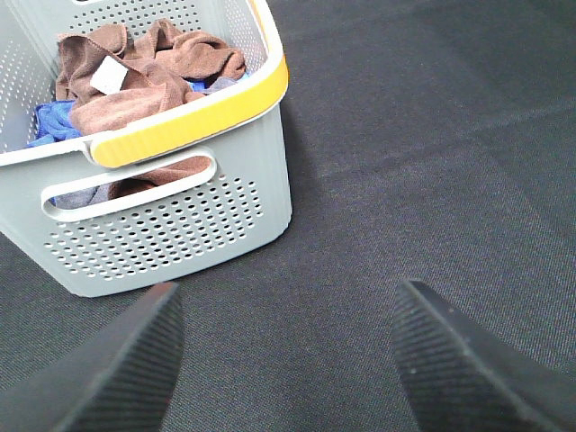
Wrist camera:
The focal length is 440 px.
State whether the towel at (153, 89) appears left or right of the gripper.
Left
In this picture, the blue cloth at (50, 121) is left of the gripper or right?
Left
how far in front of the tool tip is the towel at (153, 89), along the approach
Around 36.0 centimetres
